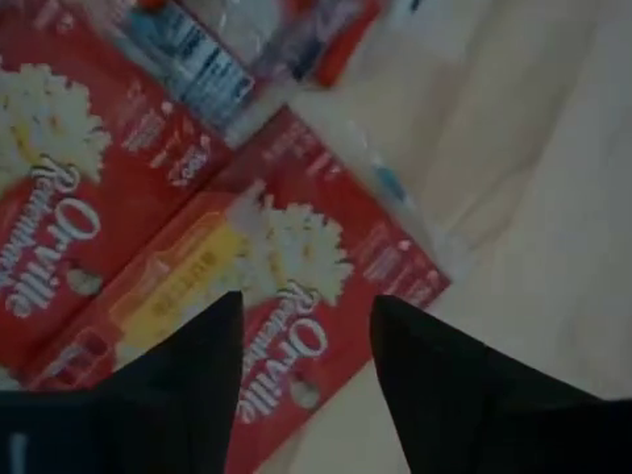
### by how far is the packet at (x=38, y=159) above or below the gripper axis in the wrist cam image
Measure in millimetres. Use signs: + is down.
-26

### Is the gripper to the left of the packet at (x=38, y=159) in the image?
no

### How far forward until the jaws are level with the packet at (x=38, y=159) (millimetres)?
83

